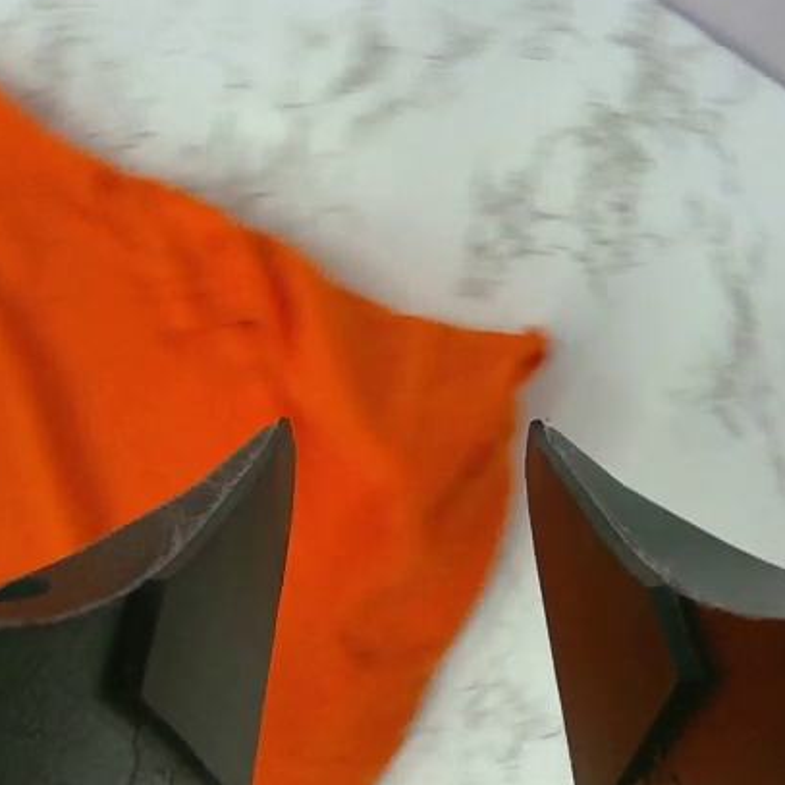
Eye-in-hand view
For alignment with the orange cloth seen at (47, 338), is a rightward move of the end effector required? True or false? false
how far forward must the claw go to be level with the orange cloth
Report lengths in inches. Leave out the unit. 3.8
